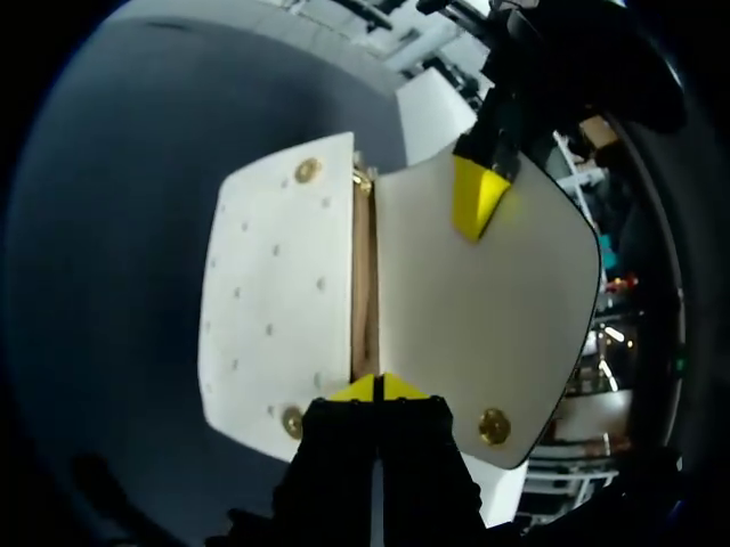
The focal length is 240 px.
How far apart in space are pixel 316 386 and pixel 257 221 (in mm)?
108

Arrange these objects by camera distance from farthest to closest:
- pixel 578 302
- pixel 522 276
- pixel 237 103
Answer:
pixel 237 103, pixel 522 276, pixel 578 302

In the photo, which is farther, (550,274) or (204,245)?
(204,245)

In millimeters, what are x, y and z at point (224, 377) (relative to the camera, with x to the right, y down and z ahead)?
(-100, 62, 127)

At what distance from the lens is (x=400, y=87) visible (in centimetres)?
59.1

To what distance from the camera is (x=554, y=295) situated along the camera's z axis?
0.079m

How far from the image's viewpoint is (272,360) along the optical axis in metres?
0.115

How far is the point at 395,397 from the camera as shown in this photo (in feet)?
0.288

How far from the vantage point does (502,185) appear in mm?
97

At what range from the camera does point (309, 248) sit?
0.126 metres

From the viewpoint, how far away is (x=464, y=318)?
4.78 inches

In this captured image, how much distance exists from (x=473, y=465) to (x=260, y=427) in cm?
47.1

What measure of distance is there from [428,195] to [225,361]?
0.173 metres

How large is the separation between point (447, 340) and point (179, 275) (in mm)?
234

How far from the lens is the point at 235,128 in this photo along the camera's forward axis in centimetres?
22.7

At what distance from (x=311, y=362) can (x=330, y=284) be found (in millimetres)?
39

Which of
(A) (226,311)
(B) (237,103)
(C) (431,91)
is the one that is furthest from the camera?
(C) (431,91)

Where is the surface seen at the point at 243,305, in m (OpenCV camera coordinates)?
(-0.081, 0.014, 0.131)

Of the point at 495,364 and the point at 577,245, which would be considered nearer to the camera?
the point at 577,245

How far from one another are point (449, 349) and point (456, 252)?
5.4 centimetres

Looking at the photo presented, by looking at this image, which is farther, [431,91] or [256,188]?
[431,91]

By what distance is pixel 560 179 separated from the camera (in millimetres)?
1902

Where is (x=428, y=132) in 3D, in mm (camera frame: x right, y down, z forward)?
(112, -328, 448)
